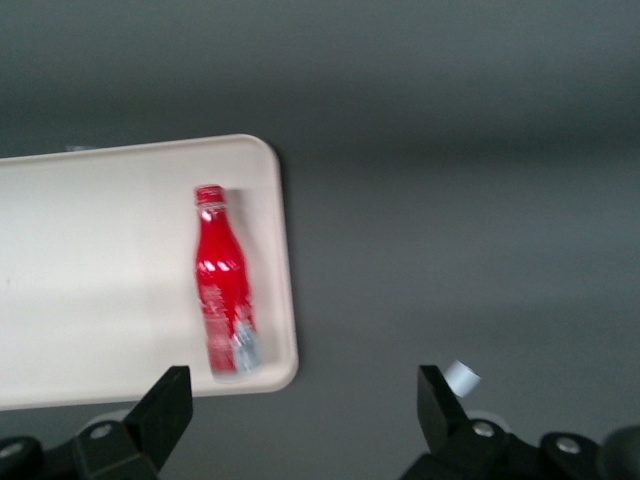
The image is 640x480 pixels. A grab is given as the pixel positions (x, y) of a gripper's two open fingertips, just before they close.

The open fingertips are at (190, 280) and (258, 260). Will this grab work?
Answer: Yes

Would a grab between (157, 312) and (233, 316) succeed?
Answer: No

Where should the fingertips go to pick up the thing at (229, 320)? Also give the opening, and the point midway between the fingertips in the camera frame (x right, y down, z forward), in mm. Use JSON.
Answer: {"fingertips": [[193, 284], [259, 276]], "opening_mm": 70, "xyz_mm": [-102, 42, 402]}

